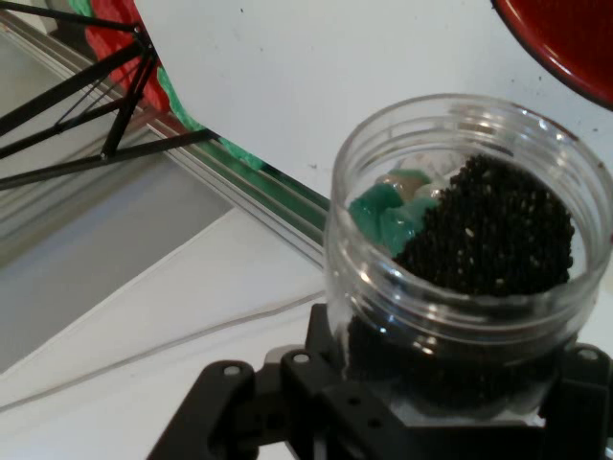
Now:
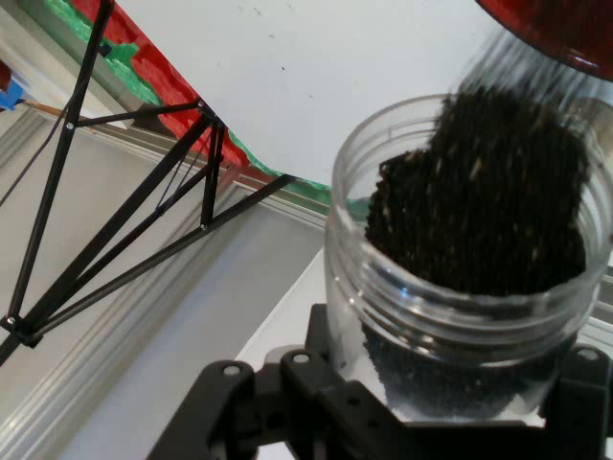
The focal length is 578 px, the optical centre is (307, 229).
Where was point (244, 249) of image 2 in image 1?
[138, 196]
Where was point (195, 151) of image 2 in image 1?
[113, 80]
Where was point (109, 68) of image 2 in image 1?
out of view
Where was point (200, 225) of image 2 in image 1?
[101, 155]
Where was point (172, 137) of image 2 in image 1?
[92, 60]
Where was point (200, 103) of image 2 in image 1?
[137, 29]
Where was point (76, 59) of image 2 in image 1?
out of view
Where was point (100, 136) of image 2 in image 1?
[11, 36]
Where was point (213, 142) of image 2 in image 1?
[137, 75]
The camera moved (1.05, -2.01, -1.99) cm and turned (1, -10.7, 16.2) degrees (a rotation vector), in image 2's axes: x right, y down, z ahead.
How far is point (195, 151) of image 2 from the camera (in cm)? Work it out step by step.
Same point in image 1: (113, 80)
Lens distortion: small
With the camera's turn undone = (113, 80) rotated by (-1, 10.7, -16.2) degrees = (196, 140)
Shift in y = 140 − 151 = -11 px
Pixels from centre = 140 − 229 = -89 px
Depth = (focal length × move down − pixels from centre × move ahead) / shift = (578 × (-2.01) − (-89) × (-1.99)) / (-11) = (-1161.78 − 177.11) / (-11) = -1338.89 / (-11) = 121.7 cm
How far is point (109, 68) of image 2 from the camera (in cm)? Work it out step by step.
Same point in image 1: out of view, so can't triangulate
Estimated depth ≈ 115.3 cm
